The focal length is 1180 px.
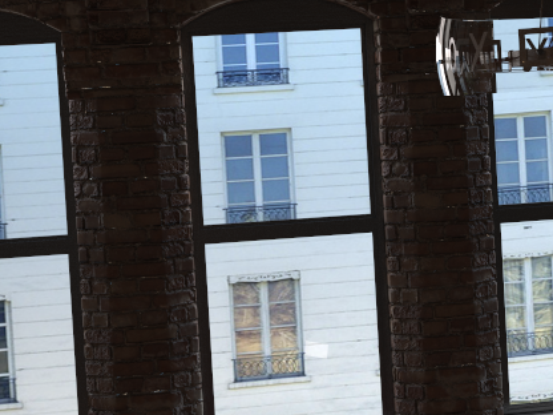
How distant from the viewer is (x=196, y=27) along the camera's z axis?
18.6 ft

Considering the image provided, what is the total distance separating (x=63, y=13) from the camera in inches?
214

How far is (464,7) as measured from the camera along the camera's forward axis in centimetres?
553

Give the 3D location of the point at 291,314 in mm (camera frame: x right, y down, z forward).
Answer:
(78, 522, 5831)

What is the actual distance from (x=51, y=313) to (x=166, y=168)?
90 centimetres

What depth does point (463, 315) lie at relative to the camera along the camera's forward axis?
569 cm

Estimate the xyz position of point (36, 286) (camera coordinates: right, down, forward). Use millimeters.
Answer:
(-1136, 371, 5764)

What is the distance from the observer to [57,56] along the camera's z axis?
5689 millimetres

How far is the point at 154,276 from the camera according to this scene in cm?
562

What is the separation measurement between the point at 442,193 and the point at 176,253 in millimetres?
1297

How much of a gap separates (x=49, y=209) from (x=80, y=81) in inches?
26.0

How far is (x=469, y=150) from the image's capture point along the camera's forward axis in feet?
18.5

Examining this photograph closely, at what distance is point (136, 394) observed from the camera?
566 cm

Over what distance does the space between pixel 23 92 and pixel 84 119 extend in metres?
0.36

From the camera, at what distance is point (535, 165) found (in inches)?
230

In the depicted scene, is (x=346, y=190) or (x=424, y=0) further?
(x=346, y=190)

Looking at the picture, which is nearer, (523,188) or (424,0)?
(424,0)

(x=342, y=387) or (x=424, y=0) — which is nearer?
(x=424, y=0)

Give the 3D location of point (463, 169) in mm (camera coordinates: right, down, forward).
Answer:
(902, -182, 5640)

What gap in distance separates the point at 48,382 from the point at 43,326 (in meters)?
0.27

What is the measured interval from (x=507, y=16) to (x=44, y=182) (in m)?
3.13
